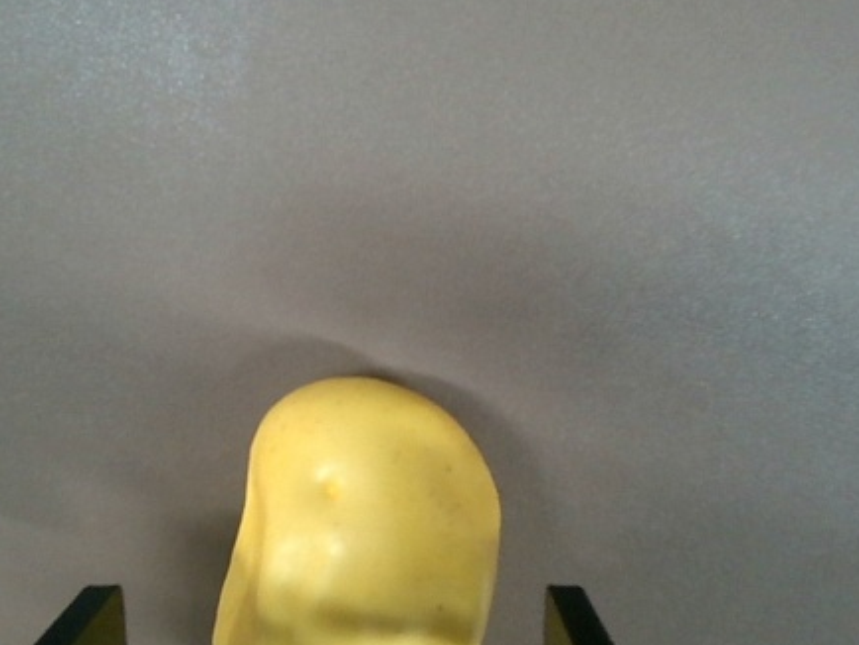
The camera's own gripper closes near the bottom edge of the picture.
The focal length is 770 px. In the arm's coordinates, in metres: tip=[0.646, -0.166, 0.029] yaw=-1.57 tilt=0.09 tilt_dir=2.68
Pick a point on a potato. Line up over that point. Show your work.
Potato: pixel (357, 612)
Spot straight below the gripper: (335, 640)
Offset right in the image ≈ 0.007 m
Offset up in the image ≈ 0.019 m
Image right, in the arm's axes = (cos(yaw), sin(yaw)) = (cos(-1.57), sin(-1.57)) = (0.001, -1.000)
Image up, in the arm's axes = (-sin(yaw), cos(yaw)) = (1.000, 0.001)
Move = offset right × image right + offset up × image up = 0.007 × (0.001, -1.000) + 0.019 × (1.000, 0.001) = (0.019, -0.007) m
Goal = tip + move = (0.646, -0.166) + (0.019, -0.007) = (0.665, -0.173) m
Length of the move = √(0.019² + (-0.007)²) = 0.02025 m
Lined up to begin with (within 0.02 m)? 0.02025 ≥ 0.02, so no
